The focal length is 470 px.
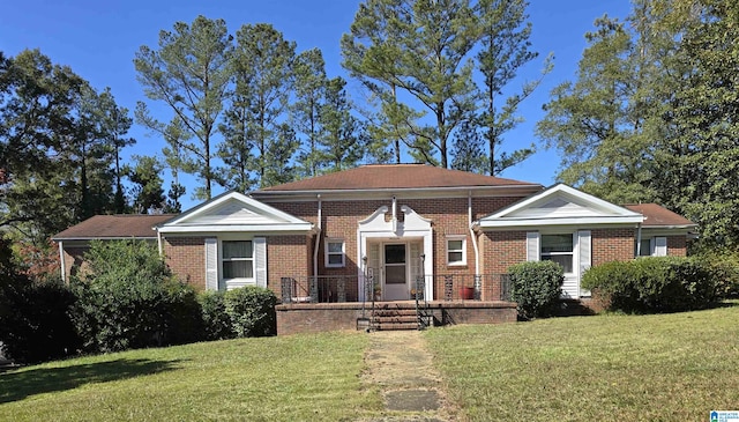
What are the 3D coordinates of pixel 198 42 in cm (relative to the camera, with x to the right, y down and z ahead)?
(-1101, -1082, 3041)

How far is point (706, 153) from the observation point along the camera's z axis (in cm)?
2334

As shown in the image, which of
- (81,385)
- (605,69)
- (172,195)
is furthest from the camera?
(172,195)

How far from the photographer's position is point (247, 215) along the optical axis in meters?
15.2

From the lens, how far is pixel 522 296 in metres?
13.8

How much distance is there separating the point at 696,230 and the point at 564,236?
39.0ft

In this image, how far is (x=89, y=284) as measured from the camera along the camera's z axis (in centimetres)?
1286

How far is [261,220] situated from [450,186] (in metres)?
6.35

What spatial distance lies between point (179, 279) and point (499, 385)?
11120 mm

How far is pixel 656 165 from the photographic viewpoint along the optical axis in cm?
2625

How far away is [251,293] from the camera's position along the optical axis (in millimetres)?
13648

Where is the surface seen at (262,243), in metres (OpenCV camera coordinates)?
(-3.39, 1.03, 15.02)

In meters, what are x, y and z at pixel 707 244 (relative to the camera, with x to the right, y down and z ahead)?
(16.09, 1.59, 22.56)

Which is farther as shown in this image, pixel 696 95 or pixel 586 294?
pixel 696 95

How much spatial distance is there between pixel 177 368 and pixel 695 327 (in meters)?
10.8

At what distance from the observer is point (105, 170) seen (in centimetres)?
3681

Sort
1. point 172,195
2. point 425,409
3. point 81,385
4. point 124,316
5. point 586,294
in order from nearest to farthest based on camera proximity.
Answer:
point 425,409
point 81,385
point 124,316
point 586,294
point 172,195

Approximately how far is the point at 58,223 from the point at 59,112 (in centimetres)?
748

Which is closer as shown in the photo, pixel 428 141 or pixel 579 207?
pixel 579 207

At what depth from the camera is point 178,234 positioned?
49.4 ft

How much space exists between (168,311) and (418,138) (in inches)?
766

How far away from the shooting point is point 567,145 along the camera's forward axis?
95.7 feet

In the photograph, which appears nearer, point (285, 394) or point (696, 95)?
point (285, 394)
